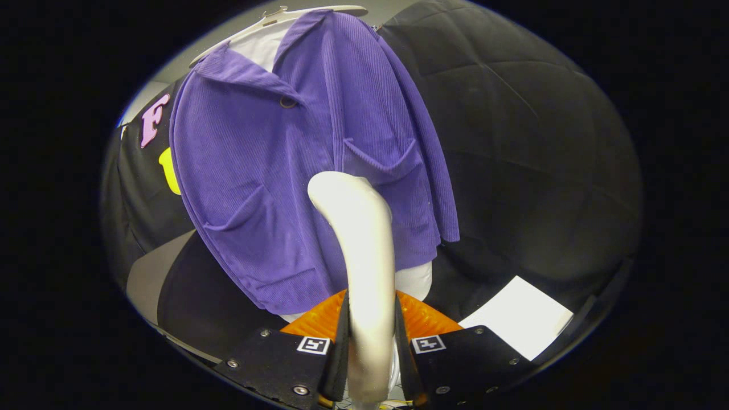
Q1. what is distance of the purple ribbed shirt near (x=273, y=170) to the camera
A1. Depth: 19.3 centimetres.

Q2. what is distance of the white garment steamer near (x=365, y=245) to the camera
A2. Depth: 11.7 centimetres.

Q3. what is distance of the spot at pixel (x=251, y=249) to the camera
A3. Depth: 21.8 centimetres.

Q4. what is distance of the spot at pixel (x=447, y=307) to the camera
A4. Depth: 88.8 centimetres.

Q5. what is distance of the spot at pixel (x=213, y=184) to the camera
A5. Depth: 17.6 centimetres.

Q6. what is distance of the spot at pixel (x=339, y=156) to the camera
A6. Depth: 18.8 centimetres.

